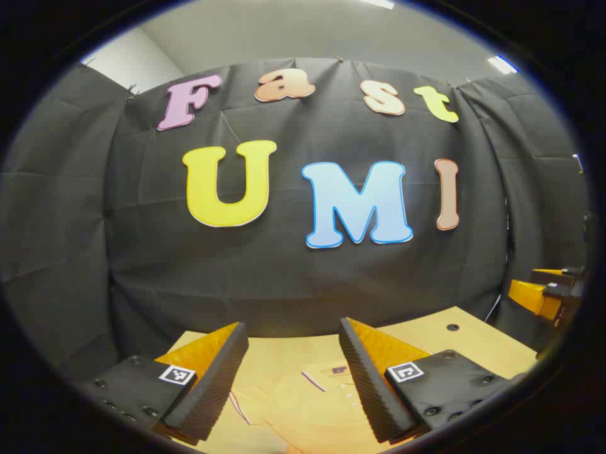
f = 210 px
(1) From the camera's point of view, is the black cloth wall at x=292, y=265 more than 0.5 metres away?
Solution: yes
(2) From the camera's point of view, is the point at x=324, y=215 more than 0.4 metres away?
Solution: yes
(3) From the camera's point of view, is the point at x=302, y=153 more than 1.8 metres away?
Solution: no
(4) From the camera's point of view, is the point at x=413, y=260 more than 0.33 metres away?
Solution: yes
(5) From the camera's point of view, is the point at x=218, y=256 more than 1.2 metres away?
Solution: no
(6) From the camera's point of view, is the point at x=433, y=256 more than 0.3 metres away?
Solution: yes
